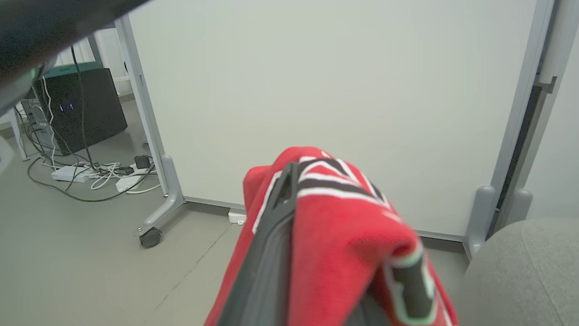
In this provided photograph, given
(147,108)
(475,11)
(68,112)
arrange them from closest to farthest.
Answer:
(475,11), (147,108), (68,112)

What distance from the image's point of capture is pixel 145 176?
1283mm

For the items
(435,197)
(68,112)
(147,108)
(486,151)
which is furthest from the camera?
(68,112)

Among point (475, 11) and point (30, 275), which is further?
point (30, 275)

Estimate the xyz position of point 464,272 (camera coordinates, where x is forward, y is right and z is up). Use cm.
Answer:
(66.3, 47.0, -29.7)

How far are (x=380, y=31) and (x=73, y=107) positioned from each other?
77.32 inches

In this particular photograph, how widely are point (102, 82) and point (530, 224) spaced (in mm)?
2385

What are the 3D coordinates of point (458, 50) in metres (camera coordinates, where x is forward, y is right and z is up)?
(0.496, 0.345, 0.230)

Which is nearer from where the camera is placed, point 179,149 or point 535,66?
point 535,66

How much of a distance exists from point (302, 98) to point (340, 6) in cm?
22.2

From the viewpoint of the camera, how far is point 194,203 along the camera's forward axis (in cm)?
107.2

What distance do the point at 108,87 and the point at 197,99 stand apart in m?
1.626

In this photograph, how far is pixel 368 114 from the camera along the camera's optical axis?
617 millimetres

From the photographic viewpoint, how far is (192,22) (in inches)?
26.16

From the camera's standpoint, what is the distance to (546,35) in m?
0.440

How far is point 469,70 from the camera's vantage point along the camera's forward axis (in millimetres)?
505

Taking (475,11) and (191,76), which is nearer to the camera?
(475,11)

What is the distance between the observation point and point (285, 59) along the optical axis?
62.7cm

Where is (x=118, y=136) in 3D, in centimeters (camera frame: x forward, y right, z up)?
(203.0, -132.0, 20.2)

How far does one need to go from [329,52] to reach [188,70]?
405mm

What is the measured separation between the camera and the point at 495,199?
60.3 centimetres

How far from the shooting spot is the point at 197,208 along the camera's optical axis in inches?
40.44

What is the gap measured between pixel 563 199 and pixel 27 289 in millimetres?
1433
